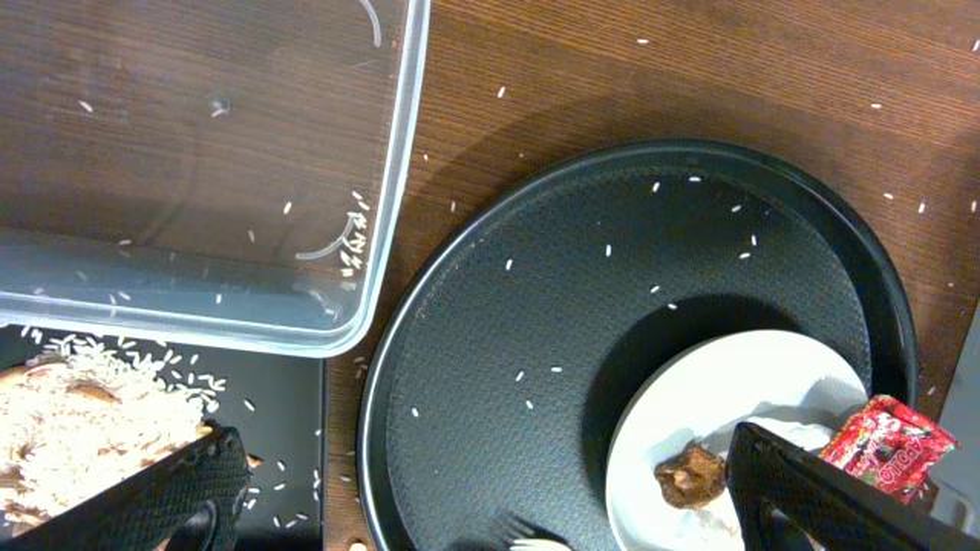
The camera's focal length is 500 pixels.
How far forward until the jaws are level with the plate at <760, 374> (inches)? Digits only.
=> 7.6
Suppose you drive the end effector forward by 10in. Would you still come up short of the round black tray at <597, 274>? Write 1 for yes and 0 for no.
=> 0
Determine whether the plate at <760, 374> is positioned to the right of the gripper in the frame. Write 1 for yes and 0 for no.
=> 1
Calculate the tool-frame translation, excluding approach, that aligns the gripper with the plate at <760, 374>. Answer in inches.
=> right: 7.0 and down: 5.1
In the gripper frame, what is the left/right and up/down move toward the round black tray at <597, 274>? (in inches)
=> right: 2.5 and down: 2.3
